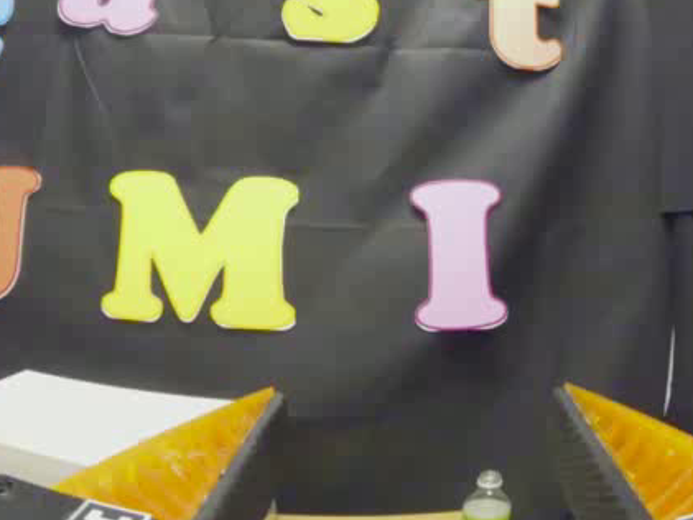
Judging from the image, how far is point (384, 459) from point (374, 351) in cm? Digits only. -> 22
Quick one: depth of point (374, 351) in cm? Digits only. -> 85
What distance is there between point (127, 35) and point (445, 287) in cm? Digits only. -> 78
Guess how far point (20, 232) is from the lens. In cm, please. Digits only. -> 84
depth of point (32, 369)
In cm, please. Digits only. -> 85
